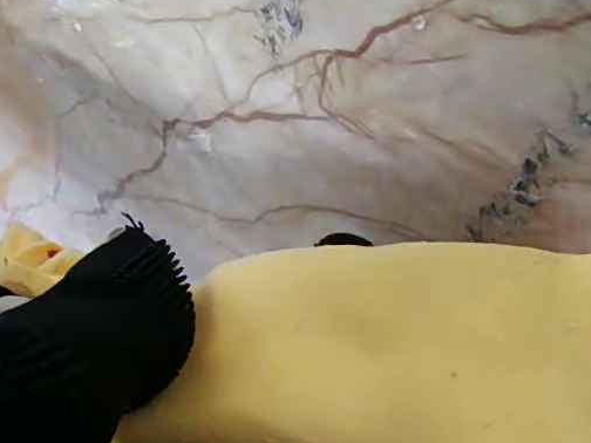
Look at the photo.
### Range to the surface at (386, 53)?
116 mm

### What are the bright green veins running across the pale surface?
The veins on the pale surface are reddish-brown, not bright green.

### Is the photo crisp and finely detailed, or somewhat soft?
The photo is somewhat soft, with fine detail smudged.

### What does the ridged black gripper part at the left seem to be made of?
It seems to be made of black plastic or rubber.

